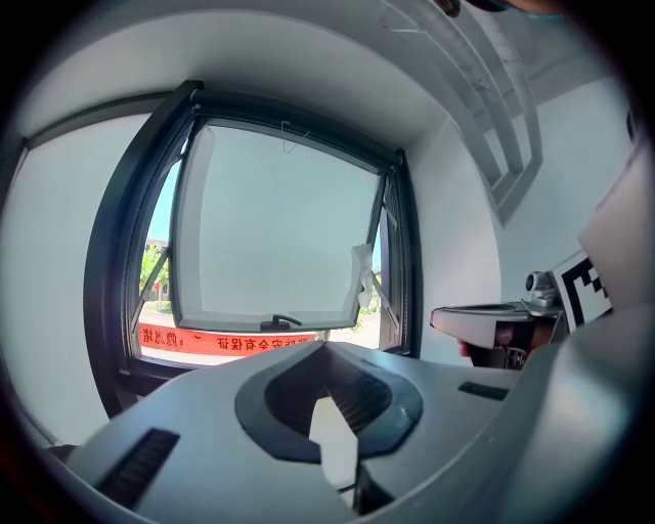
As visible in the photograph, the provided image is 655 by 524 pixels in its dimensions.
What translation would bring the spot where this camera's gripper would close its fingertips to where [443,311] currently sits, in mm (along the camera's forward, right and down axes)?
(28, 115, 0)

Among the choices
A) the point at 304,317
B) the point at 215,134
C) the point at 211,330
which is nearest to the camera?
the point at 215,134

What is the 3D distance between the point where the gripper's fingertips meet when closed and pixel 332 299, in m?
0.60

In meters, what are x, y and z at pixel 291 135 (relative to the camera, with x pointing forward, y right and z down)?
(0.446, -0.129, -0.441)

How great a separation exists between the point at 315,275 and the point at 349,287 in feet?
0.59

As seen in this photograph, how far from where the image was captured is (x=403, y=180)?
1.908 feet

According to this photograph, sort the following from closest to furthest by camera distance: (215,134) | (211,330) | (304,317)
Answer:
(215,134) < (211,330) < (304,317)

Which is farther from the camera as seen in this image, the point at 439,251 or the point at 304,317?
the point at 304,317

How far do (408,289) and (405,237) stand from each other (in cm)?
18.8

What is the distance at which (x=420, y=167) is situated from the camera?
53.1 centimetres

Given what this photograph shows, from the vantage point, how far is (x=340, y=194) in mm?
621

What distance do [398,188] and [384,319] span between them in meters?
0.58

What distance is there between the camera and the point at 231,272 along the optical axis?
1.679 ft

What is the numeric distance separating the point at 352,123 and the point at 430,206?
45.2cm

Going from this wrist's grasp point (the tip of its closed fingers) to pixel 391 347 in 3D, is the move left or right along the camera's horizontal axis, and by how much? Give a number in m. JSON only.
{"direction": "right", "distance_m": 0.219}

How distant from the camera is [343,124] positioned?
0.51 metres

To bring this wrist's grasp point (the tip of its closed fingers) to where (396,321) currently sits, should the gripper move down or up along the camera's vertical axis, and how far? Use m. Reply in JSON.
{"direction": "down", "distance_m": 0.176}

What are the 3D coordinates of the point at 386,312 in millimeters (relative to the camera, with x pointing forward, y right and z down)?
(645, 259, 229)

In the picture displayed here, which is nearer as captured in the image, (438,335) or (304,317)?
(438,335)

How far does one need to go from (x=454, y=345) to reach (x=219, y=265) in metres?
0.82

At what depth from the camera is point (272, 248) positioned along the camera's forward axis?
1.825 ft

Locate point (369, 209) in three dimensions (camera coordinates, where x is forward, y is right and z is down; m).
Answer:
(0.689, 0.196, -0.244)

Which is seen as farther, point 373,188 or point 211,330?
point 373,188

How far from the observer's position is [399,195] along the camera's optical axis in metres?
0.57

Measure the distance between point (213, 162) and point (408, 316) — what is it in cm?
87.0

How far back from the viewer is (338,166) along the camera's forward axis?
591 millimetres

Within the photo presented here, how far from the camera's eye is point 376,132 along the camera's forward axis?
20.95 inches
